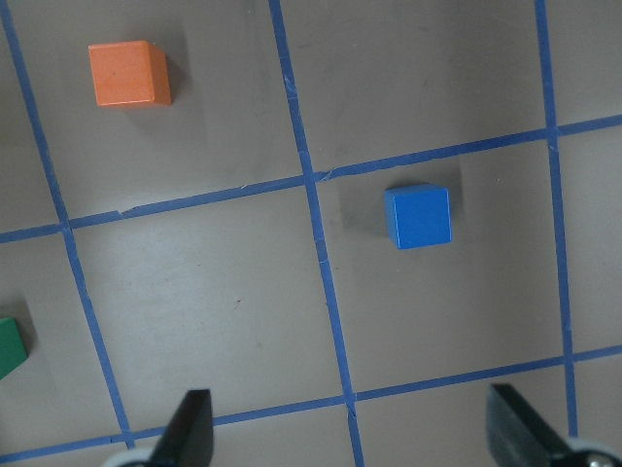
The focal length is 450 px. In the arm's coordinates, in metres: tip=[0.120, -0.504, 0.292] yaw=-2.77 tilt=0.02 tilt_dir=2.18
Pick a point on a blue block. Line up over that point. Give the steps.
Blue block: pixel (418, 209)
Where the gripper would land: (324, 252)
Offset right in the image ≈ 0.080 m
Offset up in the image ≈ 0.046 m
Image right, in the arm's axes = (cos(yaw), sin(yaw)) = (cos(-2.77), sin(-2.77)) = (-0.932, -0.363)
Image up, in the arm's axes = (-sin(yaw), cos(yaw)) = (0.363, -0.932)
Move = offset right × image right + offset up × image up = 0.080 × (-0.932, -0.363) + 0.046 × (0.363, -0.932) = (-0.058, -0.072) m
Target = tip + move = (0.120, -0.504) + (-0.058, -0.072) = (0.062, -0.576) m
Length of the move = √((-0.058)² + (-0.072)²) = 0.092 m
Lined up before the move (within 0.02 m)? 0.092 ≥ 0.02, so no
